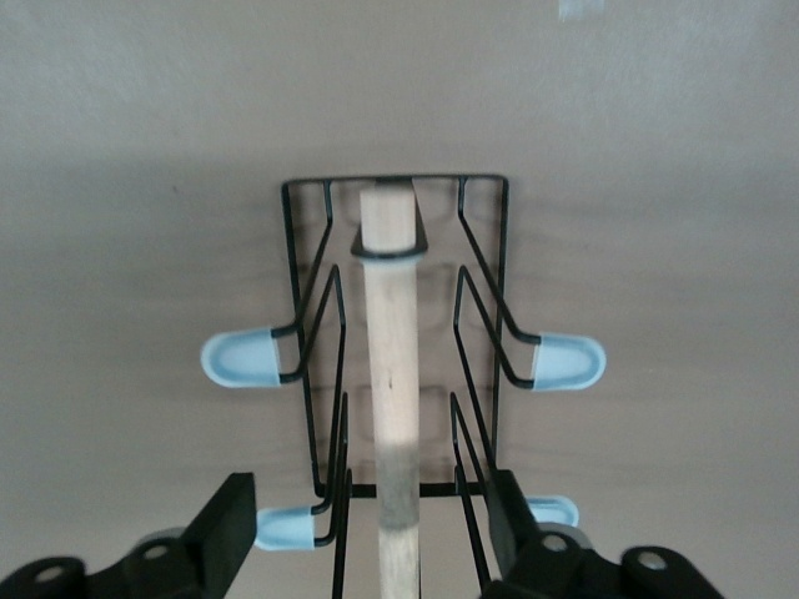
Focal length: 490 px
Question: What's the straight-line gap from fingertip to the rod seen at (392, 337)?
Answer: My estimate: 2.6 in.

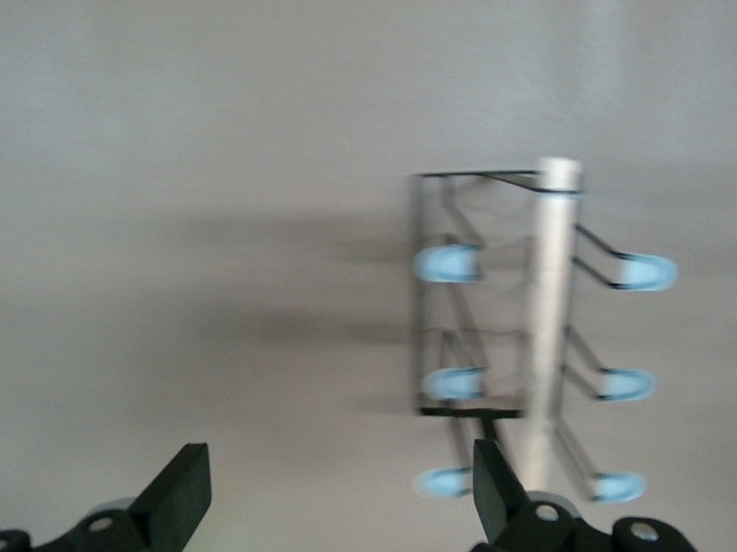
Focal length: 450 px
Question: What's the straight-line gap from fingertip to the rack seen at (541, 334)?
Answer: My estimate: 11.5 in.

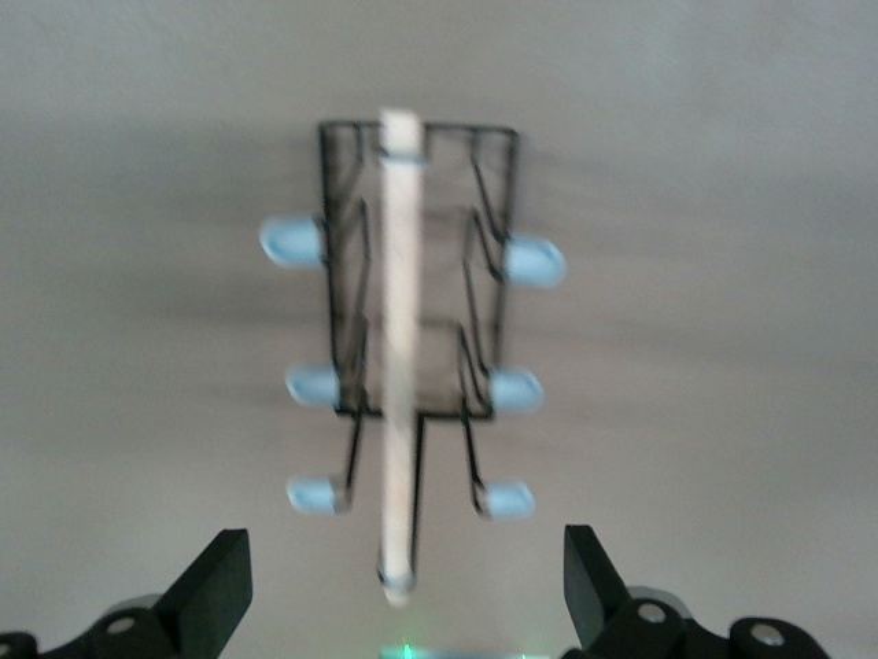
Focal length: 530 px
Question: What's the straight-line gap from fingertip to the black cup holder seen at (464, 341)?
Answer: My estimate: 10.3 in.

